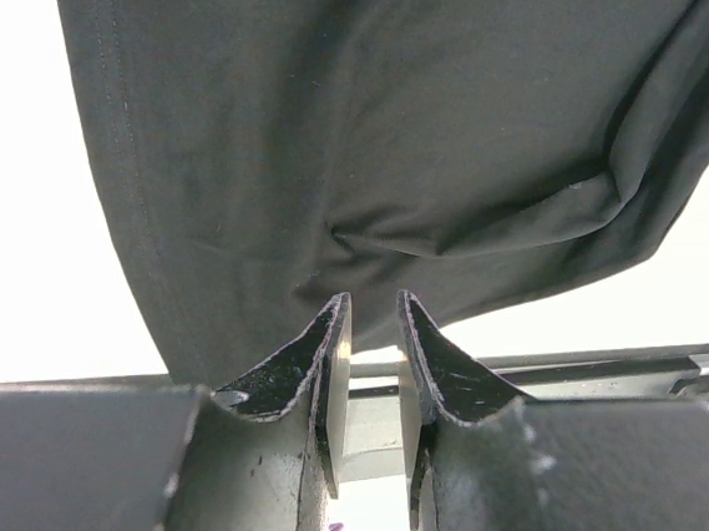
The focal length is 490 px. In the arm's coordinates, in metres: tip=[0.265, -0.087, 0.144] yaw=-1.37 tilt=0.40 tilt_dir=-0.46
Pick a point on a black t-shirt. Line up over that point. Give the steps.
Black t-shirt: at (474, 125)
Where the gripper would land: (310, 146)
Offset right in the picture ≈ 0.094 m
Offset up in the picture ≈ 0.002 m
Picture right, in the arm's axes = (cos(yaw), sin(yaw)) = (cos(-1.37), sin(-1.37)) = (0.199, -0.980)
Picture up, in the arm's axes = (-sin(yaw), cos(yaw)) = (0.980, 0.199)
Move = offset right * picture right + offset up * picture up = 0.094 * (0.199, -0.980) + 0.002 * (0.980, 0.199) = (0.021, -0.092) m
New position = tip + move = (0.265, -0.087) + (0.021, -0.092) = (0.286, -0.179) m
Length of the move = sqrt(0.021^2 + (-0.092)^2) = 0.094 m
Lined up to begin with (within 0.02 m)? 0.094 >= 0.02, so no
